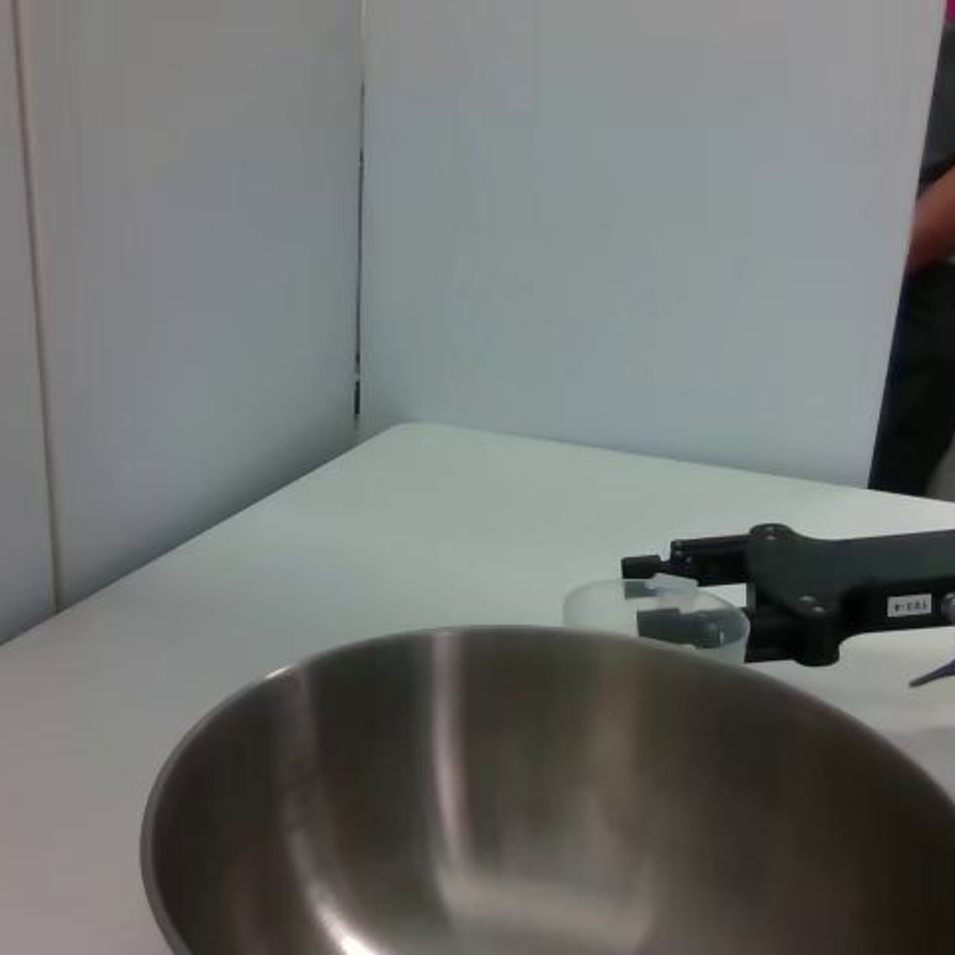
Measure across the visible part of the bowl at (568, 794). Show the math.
Actual size ~ 21.2 cm
Edge pixels: (154, 790), (944, 790)
Apparent size = 944 - 154 = 790 px
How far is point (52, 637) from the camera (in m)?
0.607
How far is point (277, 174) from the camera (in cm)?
80.6
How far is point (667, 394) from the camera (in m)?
0.897
